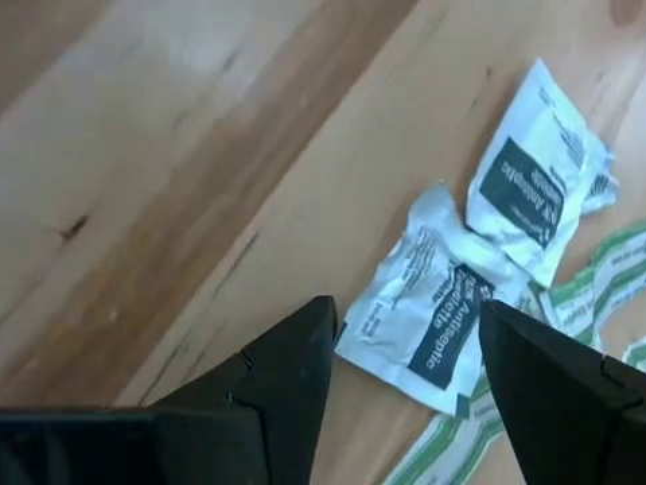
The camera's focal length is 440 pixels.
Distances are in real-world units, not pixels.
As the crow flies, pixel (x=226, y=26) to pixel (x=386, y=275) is 6.7 cm.
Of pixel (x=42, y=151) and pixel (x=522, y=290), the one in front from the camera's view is pixel (x=42, y=151).
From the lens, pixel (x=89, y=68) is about 8.2 cm away.
